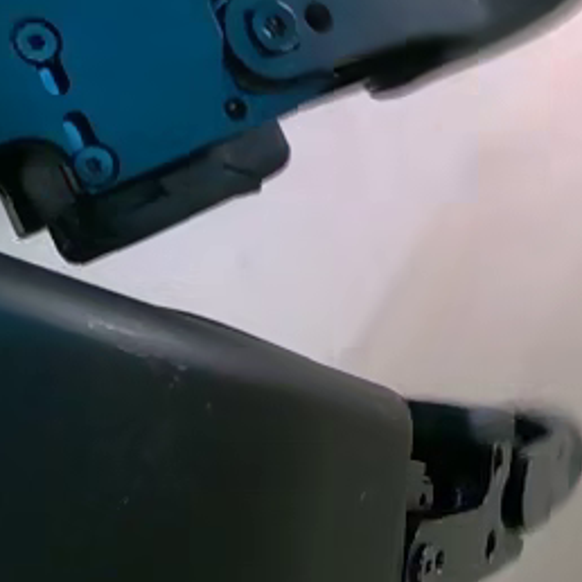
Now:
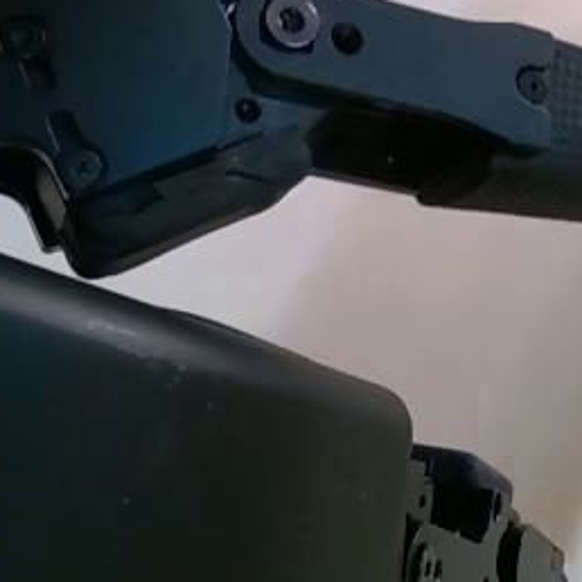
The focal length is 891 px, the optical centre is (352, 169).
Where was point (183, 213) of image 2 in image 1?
on the gripper
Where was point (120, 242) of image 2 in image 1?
on the gripper
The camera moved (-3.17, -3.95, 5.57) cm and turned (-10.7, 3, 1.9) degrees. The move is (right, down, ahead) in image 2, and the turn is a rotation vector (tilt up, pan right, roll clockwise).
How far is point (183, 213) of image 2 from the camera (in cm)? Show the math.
Match in image 1: it moves with the camera, so can't triangulate
Depth ≈ 8.0 cm
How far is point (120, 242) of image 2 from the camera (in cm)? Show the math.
Match in image 1: it moves with the camera, so can't triangulate
Depth ≈ 7.8 cm
